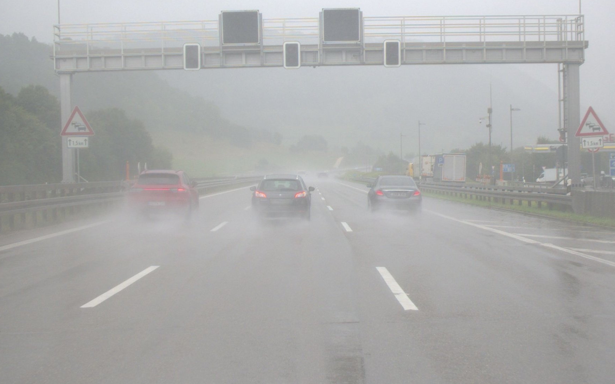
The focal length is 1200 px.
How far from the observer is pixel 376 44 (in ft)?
147

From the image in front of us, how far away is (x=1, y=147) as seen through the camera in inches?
1594

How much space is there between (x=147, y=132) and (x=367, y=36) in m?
9.16

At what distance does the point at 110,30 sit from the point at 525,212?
50.9ft

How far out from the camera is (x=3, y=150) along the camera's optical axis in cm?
4052

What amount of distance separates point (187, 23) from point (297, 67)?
4.36 meters

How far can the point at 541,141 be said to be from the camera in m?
41.6

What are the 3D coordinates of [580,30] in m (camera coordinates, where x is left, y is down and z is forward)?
(-10.19, -6.01, 44.91)

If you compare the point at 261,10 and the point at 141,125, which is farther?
the point at 261,10

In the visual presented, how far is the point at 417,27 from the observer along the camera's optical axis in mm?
44637

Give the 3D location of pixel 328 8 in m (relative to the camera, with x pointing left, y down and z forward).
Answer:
(-0.78, -6.74, 44.54)

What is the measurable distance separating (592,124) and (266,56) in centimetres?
1217

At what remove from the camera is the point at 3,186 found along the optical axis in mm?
40625

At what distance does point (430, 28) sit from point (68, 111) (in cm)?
1394

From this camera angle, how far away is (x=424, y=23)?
44.4 meters

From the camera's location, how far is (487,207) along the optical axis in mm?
42027

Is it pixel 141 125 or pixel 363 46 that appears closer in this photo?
pixel 141 125

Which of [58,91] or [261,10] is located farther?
[261,10]

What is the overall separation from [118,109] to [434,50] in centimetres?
1209

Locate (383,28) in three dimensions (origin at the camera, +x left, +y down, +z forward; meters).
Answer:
(-2.82, -6.03, 44.71)

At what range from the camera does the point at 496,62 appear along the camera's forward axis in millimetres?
45046
